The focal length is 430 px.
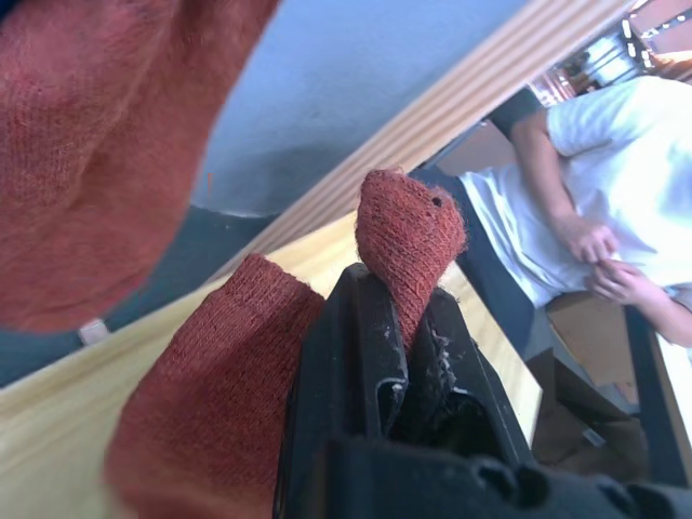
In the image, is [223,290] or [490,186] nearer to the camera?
[223,290]

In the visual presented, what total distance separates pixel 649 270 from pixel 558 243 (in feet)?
0.541

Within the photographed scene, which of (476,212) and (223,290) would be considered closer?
(223,290)

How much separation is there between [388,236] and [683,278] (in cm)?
95.8

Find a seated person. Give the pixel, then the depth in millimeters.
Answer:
[574, 205], 832 millimeters

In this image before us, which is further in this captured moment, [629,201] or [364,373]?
[629,201]

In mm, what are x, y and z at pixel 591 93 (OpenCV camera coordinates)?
(477, -317, 803)

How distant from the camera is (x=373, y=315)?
6.9 cm

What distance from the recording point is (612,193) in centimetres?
77.2

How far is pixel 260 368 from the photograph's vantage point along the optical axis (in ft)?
0.298

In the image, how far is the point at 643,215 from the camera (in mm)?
764

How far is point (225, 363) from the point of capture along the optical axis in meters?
0.091

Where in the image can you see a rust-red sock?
(406, 233)

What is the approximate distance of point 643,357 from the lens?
86.2 centimetres

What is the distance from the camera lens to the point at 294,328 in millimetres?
91

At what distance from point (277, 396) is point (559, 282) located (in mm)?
953

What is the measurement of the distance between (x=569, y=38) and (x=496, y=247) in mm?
704

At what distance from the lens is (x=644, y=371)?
0.843 metres

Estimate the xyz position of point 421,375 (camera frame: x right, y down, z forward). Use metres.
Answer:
(0.012, 0.018, 0.067)
